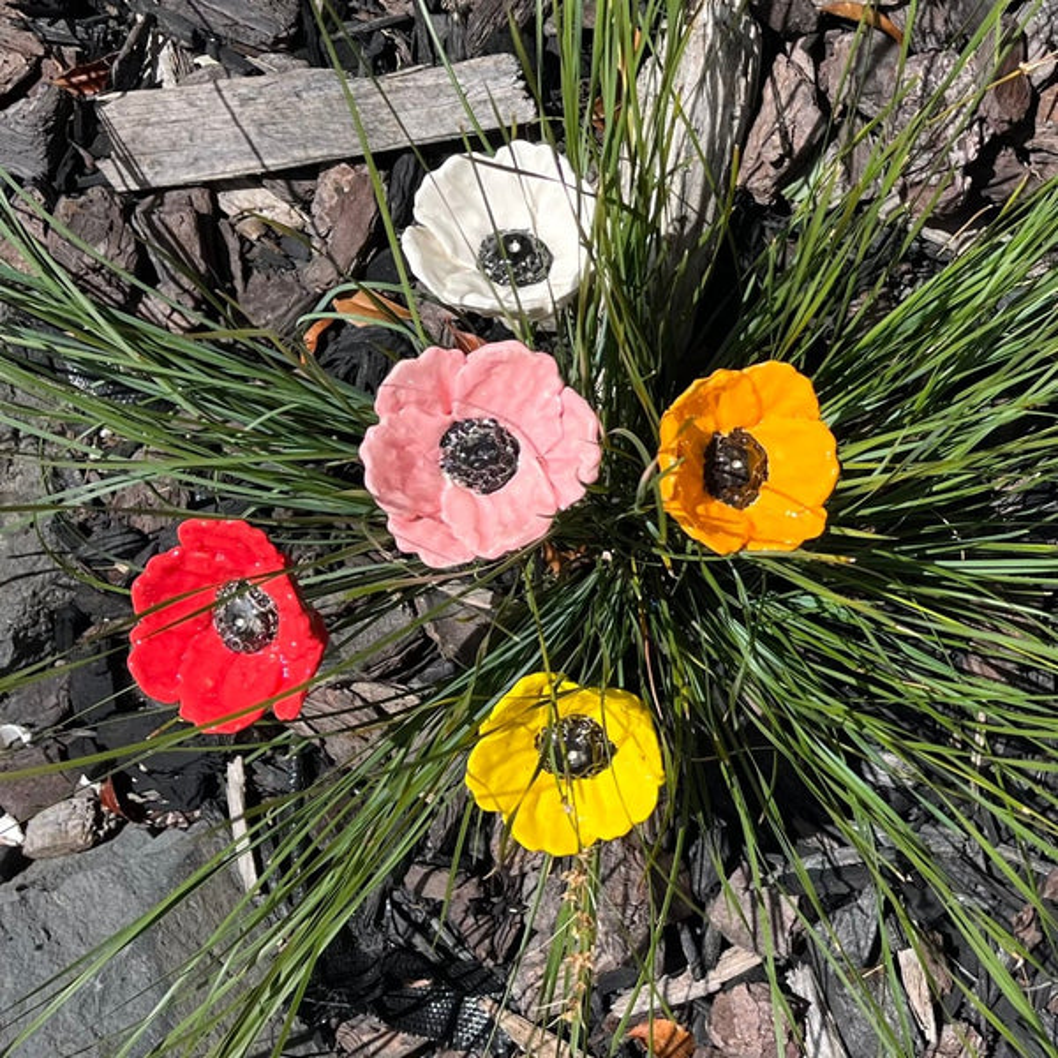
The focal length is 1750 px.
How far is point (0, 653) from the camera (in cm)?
77.2
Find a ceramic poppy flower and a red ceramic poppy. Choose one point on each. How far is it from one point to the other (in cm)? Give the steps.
Ceramic poppy flower: at (476, 452), depth ≈ 61.9 cm
Red ceramic poppy: at (223, 628), depth ≈ 64.9 cm
Offset in the image plane ≈ 11.5 cm
Depth offset = 64.9 - 61.9 = 3.0 cm
Straight-line distance = √(offset in the image plane² + depth offset²) = √(11.5² + 3.0²) = 11.9 cm
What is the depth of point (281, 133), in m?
0.780
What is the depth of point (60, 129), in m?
0.788
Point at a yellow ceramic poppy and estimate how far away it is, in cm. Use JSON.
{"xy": [566, 764], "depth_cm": 63.4}
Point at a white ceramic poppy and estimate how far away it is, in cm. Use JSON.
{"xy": [501, 231], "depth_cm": 69.3}
